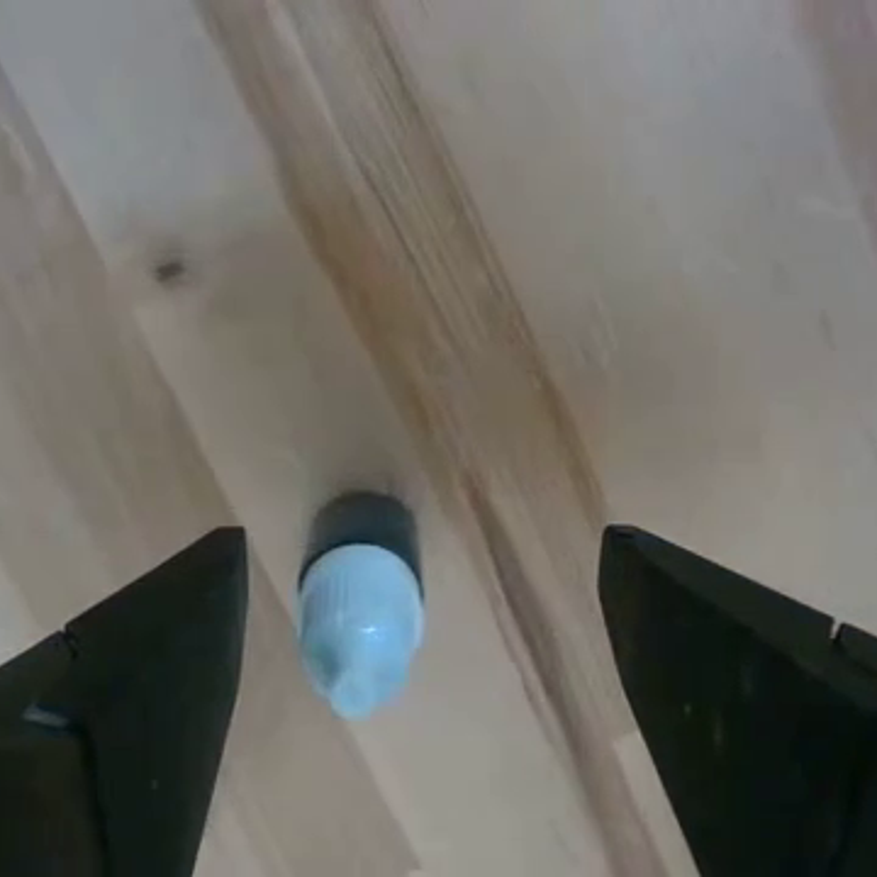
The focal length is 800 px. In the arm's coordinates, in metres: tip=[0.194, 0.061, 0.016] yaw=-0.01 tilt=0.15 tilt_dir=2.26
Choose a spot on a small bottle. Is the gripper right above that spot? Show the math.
Small bottle: pixel (359, 605)
Where the gripper would land: (443, 504)
Error right in the picture ≈ -0.011 m
Error up in the picture ≈ -0.001 m
Picture right, in the arm's axes = (cos(yaw), sin(yaw)) = (cos(-0.01), sin(-0.01)) = (1.000, -0.010)
Picture up, in the arm's axes = (-sin(yaw), cos(yaw)) = (0.010, 1.000)
Move = error right × picture right + error up × picture up = -0.011 × (1.000, -0.010) + (-0.001) × (0.010, 1.000) = (-0.011, -0.001) m
Goal = tip + move = (0.194, 0.061) + (-0.011, -0.001) = (0.183, 0.060) m
Length of the move = √((-0.011)² + (-0.001)²) = 0.011 m
Lined up (within 0.02 m)? 0.011 < 0.02, so yes
